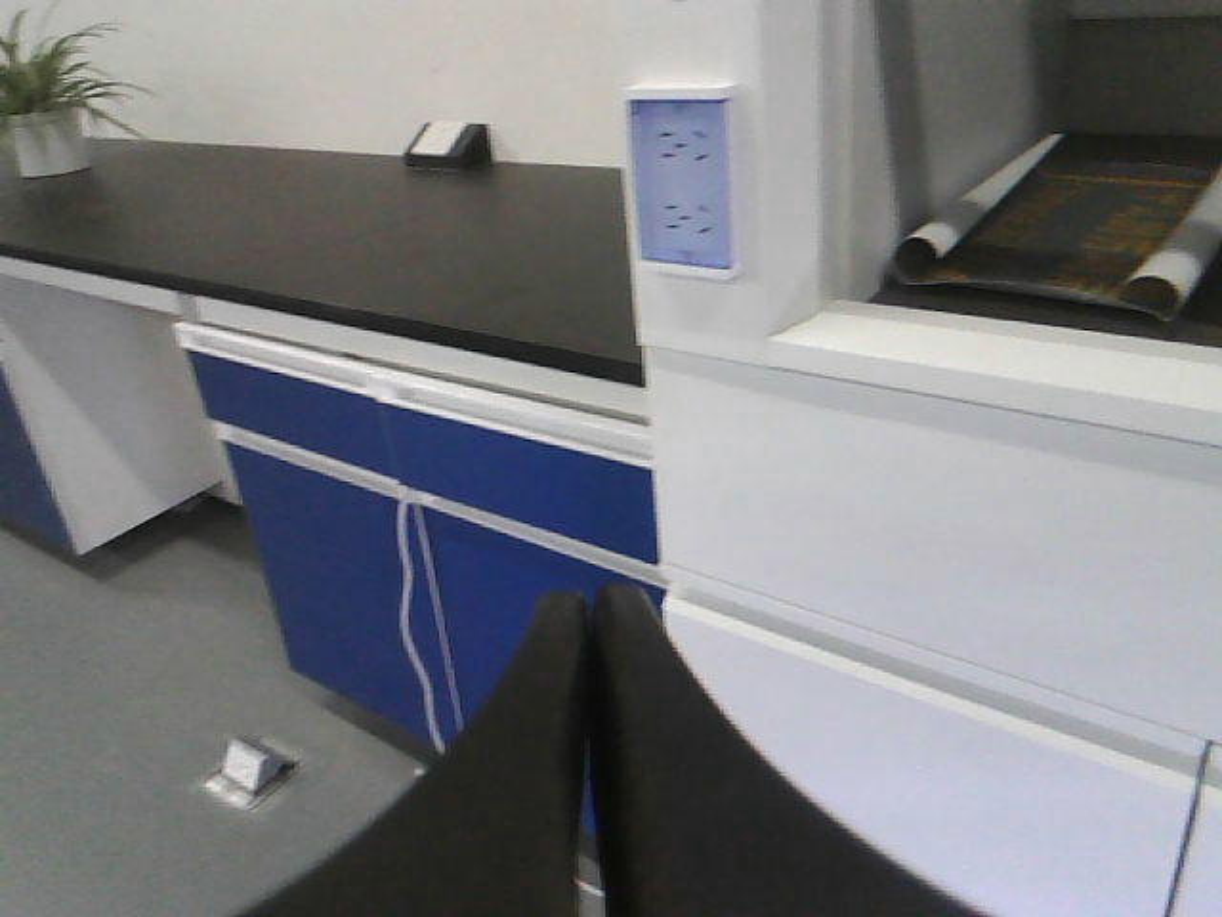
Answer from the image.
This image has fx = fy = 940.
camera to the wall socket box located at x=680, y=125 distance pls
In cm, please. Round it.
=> 56 centimetres
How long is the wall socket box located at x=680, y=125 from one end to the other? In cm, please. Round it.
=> 11 centimetres
